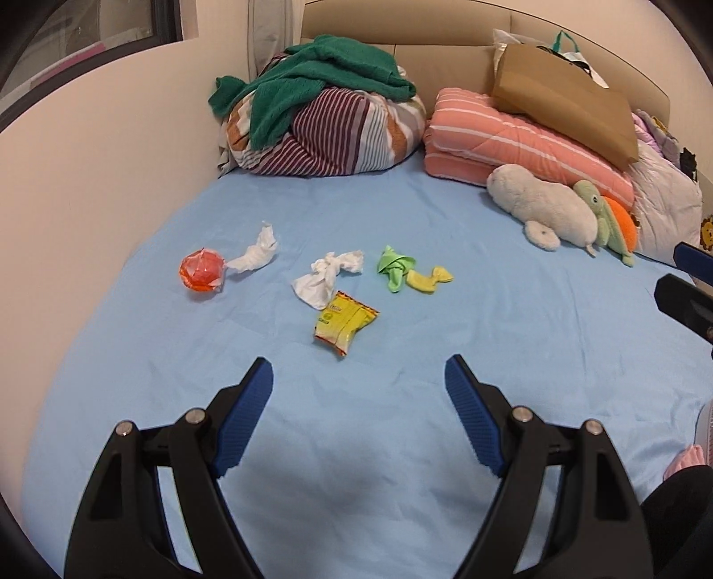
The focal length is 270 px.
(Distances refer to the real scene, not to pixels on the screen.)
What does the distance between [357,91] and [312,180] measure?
260 mm

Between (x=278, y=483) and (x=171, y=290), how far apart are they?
37.4 cm

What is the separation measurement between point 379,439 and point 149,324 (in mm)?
402

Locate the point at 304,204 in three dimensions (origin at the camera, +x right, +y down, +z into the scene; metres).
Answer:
(-0.117, -0.187, 0.568)

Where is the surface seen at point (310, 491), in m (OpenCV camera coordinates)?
(-0.049, 0.205, 0.221)

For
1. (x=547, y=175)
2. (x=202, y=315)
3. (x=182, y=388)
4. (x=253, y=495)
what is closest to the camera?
(x=253, y=495)

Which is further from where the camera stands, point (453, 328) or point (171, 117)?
point (171, 117)

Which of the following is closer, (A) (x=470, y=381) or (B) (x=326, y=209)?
(A) (x=470, y=381)

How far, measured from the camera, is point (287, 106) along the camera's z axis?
52.6cm

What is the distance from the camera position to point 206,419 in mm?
68

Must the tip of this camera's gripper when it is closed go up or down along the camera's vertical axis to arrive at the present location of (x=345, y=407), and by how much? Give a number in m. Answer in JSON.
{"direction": "down", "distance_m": 0.096}

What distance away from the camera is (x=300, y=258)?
0.449 metres

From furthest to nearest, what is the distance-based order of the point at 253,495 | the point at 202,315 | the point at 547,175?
the point at 547,175
the point at 202,315
the point at 253,495

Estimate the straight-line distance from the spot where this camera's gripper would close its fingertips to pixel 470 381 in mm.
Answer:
57

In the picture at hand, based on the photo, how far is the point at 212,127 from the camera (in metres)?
0.641

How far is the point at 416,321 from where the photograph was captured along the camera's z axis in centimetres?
35.7

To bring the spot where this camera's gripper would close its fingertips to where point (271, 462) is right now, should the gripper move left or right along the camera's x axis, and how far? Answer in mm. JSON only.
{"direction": "left", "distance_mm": 93}

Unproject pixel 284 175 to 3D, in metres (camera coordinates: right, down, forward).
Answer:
(-0.202, -0.312, 0.680)

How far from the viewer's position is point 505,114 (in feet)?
1.631

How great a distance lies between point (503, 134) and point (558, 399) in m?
0.541

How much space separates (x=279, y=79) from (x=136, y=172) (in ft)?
1.392

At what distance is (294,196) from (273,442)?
1.690ft

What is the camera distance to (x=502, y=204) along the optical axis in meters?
0.513

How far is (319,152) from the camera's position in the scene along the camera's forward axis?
2.020ft

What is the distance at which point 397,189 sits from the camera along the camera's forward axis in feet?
1.969

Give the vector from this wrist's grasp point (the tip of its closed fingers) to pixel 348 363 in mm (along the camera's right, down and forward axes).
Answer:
(-11, 53, 190)

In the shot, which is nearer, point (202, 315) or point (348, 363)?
point (348, 363)
